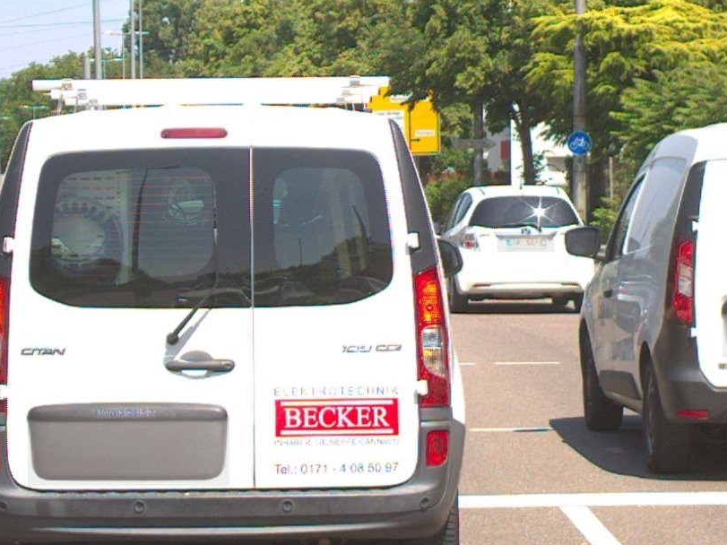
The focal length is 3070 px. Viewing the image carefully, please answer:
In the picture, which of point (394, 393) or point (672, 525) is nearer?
point (394, 393)

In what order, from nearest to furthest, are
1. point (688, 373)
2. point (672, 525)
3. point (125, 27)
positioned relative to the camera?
point (672, 525)
point (688, 373)
point (125, 27)

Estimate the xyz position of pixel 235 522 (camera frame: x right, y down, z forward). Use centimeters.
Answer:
(-42, 82, 1013)

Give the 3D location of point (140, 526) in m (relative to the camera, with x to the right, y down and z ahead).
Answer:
(-0.73, 0.83, 10.12)

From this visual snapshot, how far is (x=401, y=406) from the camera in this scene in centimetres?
1026

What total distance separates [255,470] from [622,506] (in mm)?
4429

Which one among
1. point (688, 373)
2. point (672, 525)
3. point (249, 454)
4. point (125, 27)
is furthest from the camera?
point (125, 27)

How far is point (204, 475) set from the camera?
1028cm

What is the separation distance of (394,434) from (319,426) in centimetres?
26

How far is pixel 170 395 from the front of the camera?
10.2 m

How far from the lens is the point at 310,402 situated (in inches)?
402

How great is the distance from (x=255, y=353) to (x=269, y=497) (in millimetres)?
474

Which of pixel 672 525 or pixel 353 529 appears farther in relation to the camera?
pixel 672 525

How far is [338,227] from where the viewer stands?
10367 mm

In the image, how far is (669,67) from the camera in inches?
2966

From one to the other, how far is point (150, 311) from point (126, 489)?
1.95 feet

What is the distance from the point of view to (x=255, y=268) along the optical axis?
10.1 metres

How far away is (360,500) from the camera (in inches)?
403

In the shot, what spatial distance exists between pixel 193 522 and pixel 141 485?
0.22 m

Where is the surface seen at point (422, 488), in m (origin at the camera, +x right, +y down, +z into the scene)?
(0.20, 0.72, 10.27)

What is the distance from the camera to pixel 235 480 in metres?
10.2

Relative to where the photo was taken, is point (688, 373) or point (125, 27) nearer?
point (688, 373)

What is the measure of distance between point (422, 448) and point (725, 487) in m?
5.23
